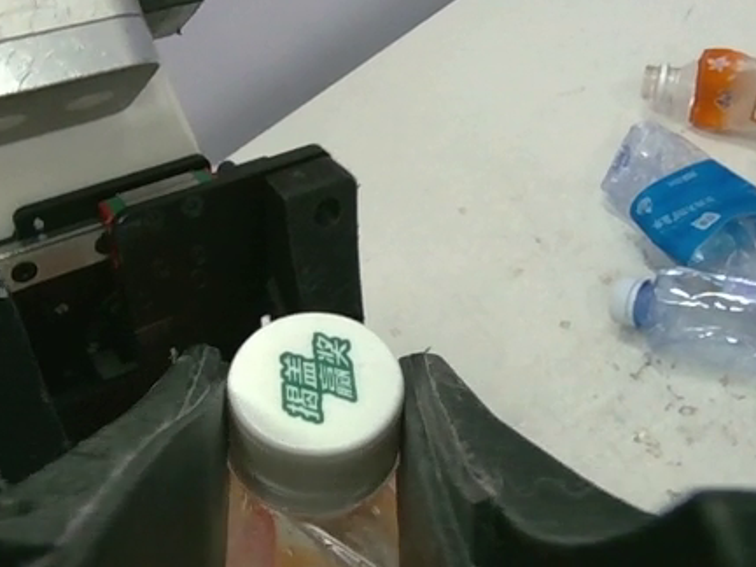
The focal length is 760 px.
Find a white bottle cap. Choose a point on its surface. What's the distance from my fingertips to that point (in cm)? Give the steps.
Where the fingertips would meet: pixel (316, 365), depth ≈ 14.9 cm
White bottle cap: pixel (314, 382), depth ≈ 12.1 cm
Forward = object depth − fingertip depth = 12.1 − 14.9 = -2.8 cm
Right of the fingertips ≈ 0.0 cm
Down from the fingertips ≈ -0.1 cm
Straight-line distance = √(forward² + right² + down²) = √((-2.8)² + 0.0² + (-0.1)²) = 2.8 cm
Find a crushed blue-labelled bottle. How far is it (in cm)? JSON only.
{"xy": [706, 315], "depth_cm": 47.1}
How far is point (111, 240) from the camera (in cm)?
17.9
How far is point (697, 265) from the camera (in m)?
0.490
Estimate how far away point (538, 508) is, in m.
0.073
